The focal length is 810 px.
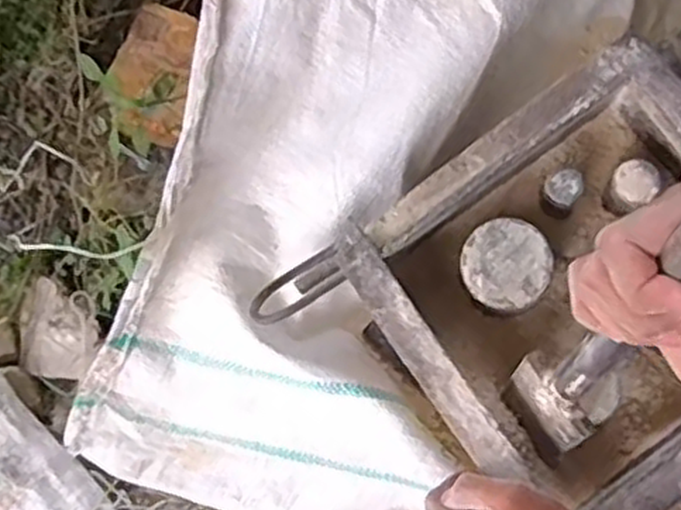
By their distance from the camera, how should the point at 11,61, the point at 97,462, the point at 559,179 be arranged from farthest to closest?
the point at 11,61 > the point at 97,462 > the point at 559,179

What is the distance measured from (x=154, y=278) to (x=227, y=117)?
134 millimetres

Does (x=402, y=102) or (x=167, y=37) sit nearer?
(x=402, y=102)

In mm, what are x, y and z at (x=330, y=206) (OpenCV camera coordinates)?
(-6, -36, 602)

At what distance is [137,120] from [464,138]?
0.831 ft

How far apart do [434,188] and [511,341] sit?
0.396 ft

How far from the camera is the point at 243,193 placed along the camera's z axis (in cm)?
62.1

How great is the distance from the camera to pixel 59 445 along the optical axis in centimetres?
66.3

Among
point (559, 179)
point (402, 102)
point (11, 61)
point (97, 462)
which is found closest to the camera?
point (559, 179)

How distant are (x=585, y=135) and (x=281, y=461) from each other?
32.4 cm

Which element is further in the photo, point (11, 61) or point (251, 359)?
point (11, 61)

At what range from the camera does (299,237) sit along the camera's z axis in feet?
2.01

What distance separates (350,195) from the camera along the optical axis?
0.59 metres

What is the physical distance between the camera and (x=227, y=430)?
0.63 meters

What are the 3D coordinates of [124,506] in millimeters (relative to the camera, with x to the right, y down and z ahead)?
(-158, 187, 637)

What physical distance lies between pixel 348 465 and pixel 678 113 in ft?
1.10

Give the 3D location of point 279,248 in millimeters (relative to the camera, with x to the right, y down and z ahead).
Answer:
(-44, -5, 620)

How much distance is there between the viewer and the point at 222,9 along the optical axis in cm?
56.5

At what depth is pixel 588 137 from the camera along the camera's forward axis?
0.56 m

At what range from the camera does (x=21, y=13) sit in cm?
69.2

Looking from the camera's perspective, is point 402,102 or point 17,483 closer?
point 402,102

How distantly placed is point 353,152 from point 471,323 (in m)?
0.15

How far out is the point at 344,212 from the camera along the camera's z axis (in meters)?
0.59
